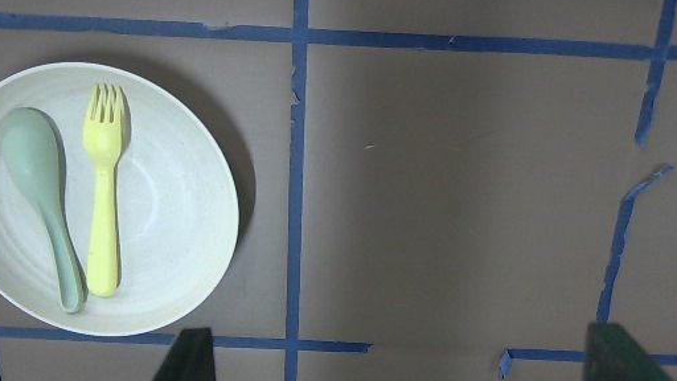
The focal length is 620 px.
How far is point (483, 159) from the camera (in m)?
0.437
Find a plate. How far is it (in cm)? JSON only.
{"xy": [176, 193], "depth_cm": 44.5}
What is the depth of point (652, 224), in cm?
45.3
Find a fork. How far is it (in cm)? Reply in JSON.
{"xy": [106, 113], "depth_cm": 41.5}
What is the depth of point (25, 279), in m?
0.456
